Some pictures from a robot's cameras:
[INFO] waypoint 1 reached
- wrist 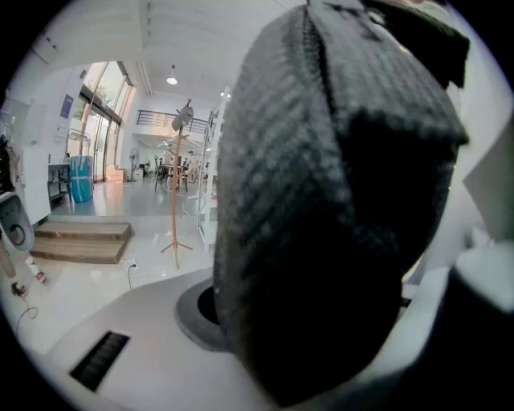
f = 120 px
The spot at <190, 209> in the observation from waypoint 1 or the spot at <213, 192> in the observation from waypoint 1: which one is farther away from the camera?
The spot at <190, 209> in the observation from waypoint 1.

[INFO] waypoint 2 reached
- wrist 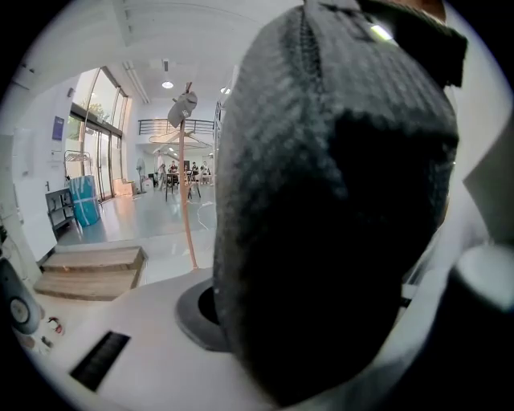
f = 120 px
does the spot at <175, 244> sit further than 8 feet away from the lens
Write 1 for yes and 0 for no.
0

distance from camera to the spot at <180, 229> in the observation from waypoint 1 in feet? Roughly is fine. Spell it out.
Six feet.

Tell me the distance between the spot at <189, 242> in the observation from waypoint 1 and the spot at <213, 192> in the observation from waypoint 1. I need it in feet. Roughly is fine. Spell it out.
Three feet.

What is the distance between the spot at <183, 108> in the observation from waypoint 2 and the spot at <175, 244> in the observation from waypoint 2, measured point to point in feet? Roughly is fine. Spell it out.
Five feet.

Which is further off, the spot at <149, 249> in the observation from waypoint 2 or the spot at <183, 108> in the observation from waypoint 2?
The spot at <149, 249> in the observation from waypoint 2.

